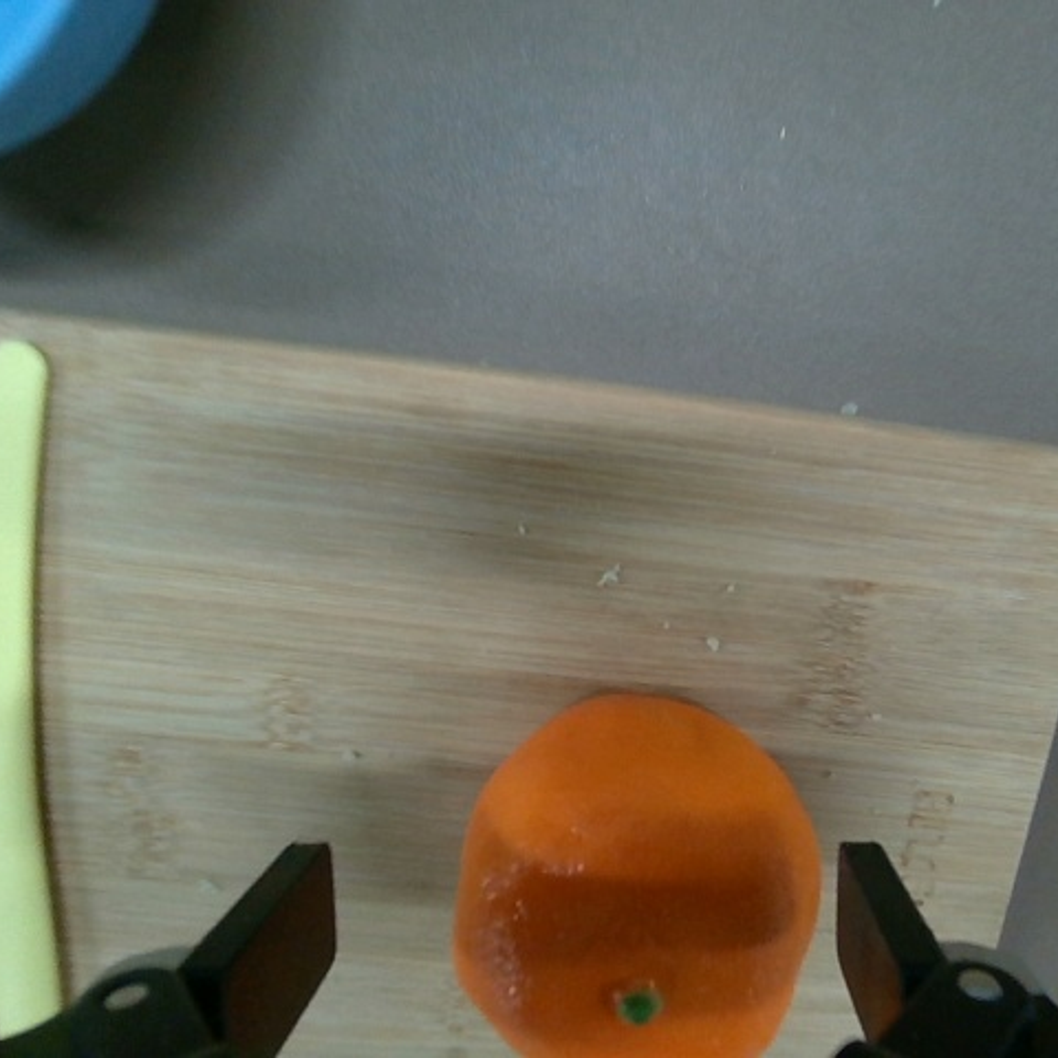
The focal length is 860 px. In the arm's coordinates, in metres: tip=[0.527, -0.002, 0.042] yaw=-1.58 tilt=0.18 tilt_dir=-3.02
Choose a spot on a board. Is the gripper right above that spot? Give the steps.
Board: pixel (483, 574)
Spot straight below the gripper: (588, 861)
Error right in the picture ≈ -0.022 m
Error up in the picture ≈ 0.048 m
Picture right, in the arm's axes = (cos(yaw), sin(yaw)) = (cos(-1.58), sin(-1.58)) = (-0.009, -1.000)
Picture up, in the arm's axes = (-sin(yaw), cos(yaw)) = (1.000, -0.009)
Move = error right · picture right + error up · picture up = -0.022 · (-0.009, -1.000) + 0.048 · (1.000, -0.009) = (0.048, 0.022) m
Target = tip + move = (0.527, -0.002) + (0.048, 0.022) = (0.575, 0.020) m
Distance to move = √(0.048² + 0.022²) = 0.053 m
Lined up (within 0.02 m)? 0.053 ≥ 0.02, so no
